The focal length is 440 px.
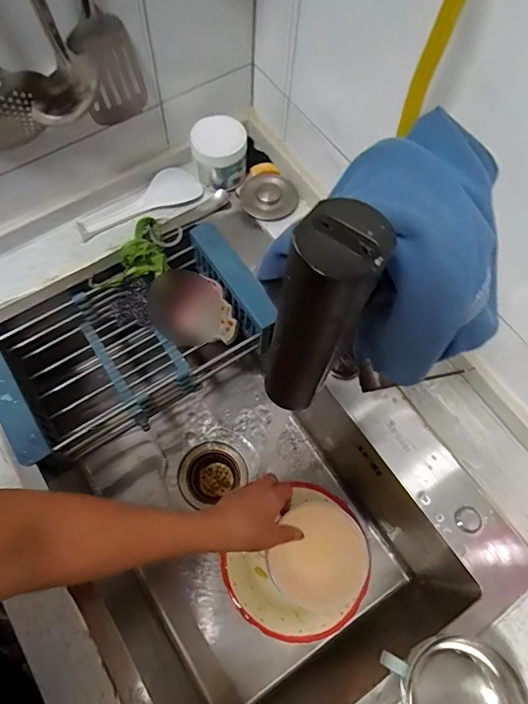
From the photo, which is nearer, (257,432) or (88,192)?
(88,192)

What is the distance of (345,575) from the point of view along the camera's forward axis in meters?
0.542

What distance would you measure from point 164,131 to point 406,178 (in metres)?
0.558

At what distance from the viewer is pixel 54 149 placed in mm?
565

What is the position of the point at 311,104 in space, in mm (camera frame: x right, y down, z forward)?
(64, -344, 648)

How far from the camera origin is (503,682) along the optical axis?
15.62 inches

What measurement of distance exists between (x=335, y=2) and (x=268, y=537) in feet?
2.030

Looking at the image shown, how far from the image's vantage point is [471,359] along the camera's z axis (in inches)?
21.05

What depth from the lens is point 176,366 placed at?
0.662m

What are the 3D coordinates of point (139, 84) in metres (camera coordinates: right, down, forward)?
(-0.155, -0.328, 0.562)

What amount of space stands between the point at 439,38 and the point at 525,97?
3.88 inches

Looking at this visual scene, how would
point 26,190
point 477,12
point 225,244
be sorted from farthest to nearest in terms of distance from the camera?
point 225,244 > point 26,190 > point 477,12

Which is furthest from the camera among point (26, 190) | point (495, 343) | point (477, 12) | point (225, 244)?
point (225, 244)

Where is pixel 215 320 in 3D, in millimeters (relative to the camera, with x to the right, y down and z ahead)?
(-74, -45, 669)

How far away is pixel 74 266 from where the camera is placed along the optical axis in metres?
0.638

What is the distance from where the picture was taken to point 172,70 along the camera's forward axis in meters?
0.594

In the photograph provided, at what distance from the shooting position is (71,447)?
1.792ft

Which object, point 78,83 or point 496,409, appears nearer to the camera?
point 78,83

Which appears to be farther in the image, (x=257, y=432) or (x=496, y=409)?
(x=257, y=432)

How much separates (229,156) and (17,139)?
0.273m

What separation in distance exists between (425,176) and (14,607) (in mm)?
545

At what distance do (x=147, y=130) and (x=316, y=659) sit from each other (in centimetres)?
77.4

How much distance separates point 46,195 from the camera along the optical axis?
2.014 ft
